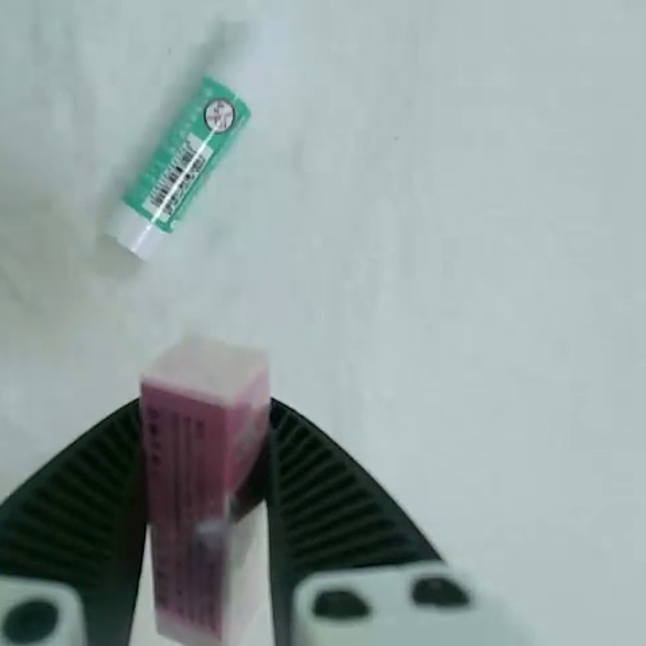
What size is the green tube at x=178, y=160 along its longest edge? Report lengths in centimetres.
7.9cm
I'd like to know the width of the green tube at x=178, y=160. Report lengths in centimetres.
2.0cm
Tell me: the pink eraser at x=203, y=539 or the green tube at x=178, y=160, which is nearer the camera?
the pink eraser
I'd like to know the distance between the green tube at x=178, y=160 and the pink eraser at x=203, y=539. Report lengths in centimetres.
13.1cm
